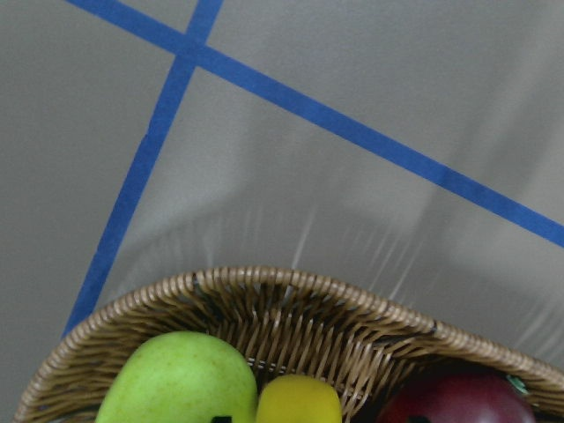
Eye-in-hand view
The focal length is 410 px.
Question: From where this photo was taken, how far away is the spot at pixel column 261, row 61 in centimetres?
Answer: 18.6 centimetres

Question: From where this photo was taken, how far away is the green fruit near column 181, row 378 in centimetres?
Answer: 16.1 centimetres

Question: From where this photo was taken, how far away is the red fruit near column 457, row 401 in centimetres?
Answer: 17.8 centimetres

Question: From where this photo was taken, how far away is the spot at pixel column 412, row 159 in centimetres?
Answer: 19.9 centimetres

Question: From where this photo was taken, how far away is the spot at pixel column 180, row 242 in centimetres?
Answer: 20.4 centimetres

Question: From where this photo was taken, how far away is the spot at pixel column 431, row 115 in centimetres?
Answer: 19.4 centimetres

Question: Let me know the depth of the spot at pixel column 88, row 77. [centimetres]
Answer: 18.6 centimetres

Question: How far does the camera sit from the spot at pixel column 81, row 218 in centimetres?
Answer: 20.0 centimetres

